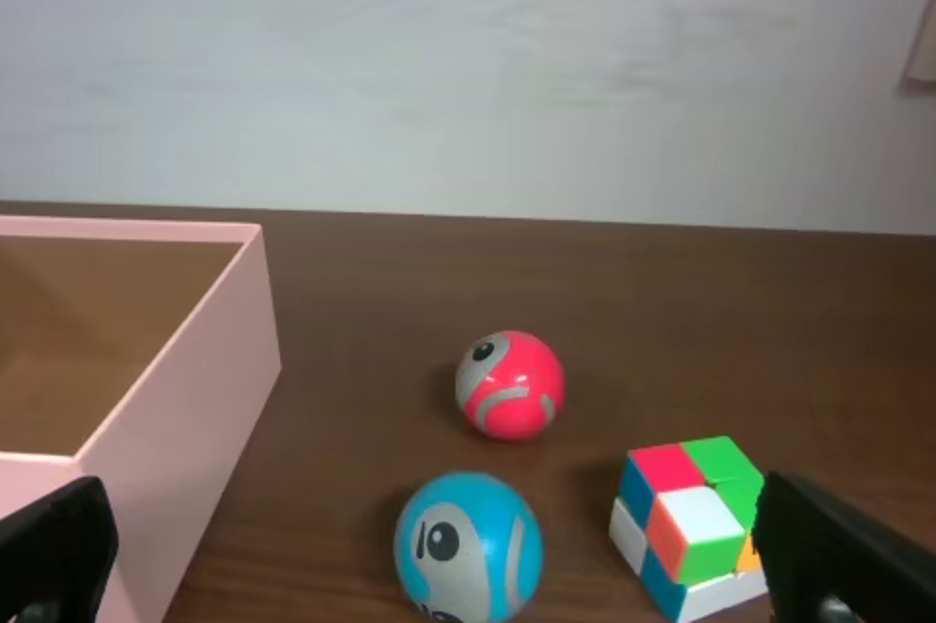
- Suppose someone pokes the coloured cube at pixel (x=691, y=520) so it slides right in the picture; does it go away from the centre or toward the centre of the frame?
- away from the centre
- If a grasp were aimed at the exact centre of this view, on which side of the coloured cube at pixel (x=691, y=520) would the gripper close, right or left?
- left
